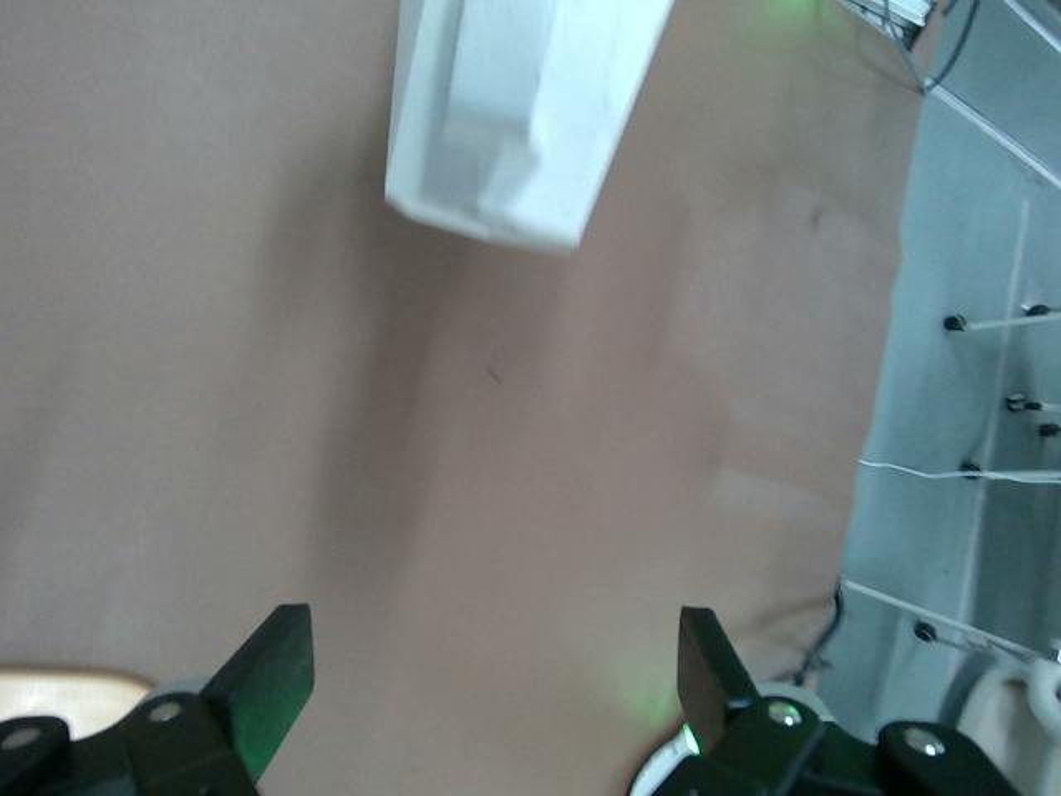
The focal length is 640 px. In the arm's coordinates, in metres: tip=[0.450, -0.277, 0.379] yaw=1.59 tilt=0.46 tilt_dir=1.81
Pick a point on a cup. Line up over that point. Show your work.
Cup: pixel (514, 116)
Where the gripper would land: (314, 490)
Offset right in the picture ≈ 0.006 m
Offset up in the picture ≈ 0.135 m
Picture right, in the arm's axes = (cos(yaw), sin(yaw)) = (cos(1.59), sin(1.59)) = (-0.019, 1.000)
Picture up, in the arm's axes = (-sin(yaw), cos(yaw)) = (-1.000, -0.019)
Move = offset right × picture right + offset up × picture up = 0.006 × (-0.019, 1.000) + 0.135 × (-1.000, -0.019) = (-0.135, 0.003) m
Goal = tip + move = (0.450, -0.277) + (-0.135, 0.003) = (0.315, -0.274) m
Distance to move = √((-0.135)² + 0.003²) = 0.135 m
Lined up to begin with (within 0.02 m)? 0.135 ≥ 0.02, so no
